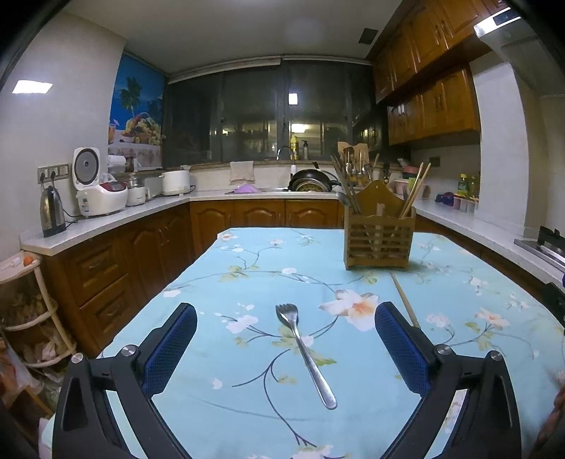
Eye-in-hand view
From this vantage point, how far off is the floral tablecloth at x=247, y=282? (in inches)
14.7 in
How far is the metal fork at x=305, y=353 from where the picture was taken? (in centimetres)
21.8 cm
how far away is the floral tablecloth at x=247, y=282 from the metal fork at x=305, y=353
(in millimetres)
183 mm
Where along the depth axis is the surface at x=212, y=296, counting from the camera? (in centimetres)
33.0 cm
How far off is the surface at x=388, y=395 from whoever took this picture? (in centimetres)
15.3 cm
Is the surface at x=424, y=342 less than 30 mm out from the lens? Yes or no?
no
